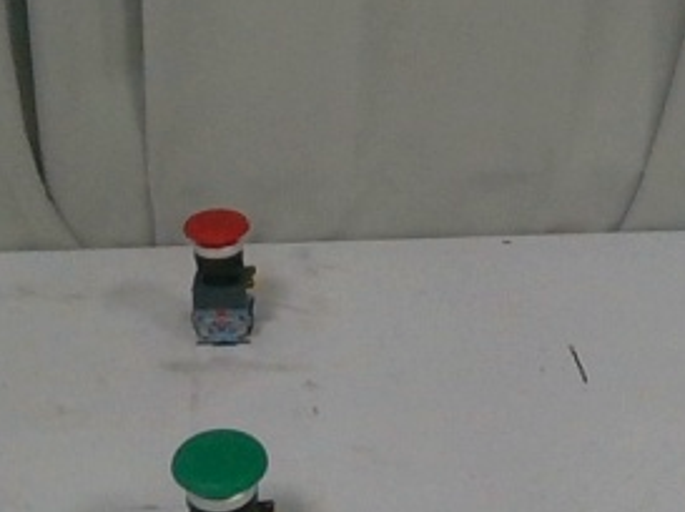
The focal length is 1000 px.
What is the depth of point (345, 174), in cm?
68.2
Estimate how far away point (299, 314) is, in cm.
63.5
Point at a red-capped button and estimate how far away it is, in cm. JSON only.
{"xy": [219, 227], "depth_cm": 58.3}
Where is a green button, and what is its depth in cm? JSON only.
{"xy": [219, 465], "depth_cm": 40.0}
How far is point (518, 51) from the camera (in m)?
0.63
